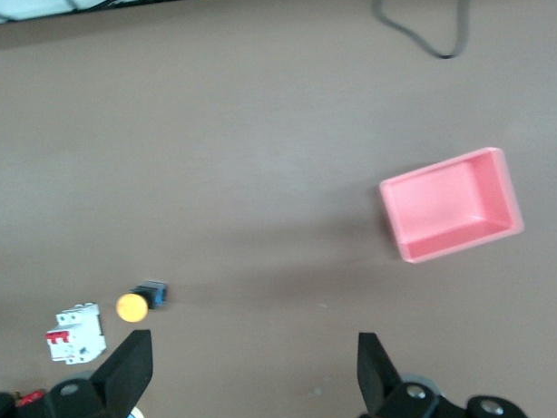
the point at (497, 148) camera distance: 48.5 cm.
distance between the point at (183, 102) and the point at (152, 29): 11.5 cm.
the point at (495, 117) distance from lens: 48.3 cm.
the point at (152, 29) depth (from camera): 51.4 cm.
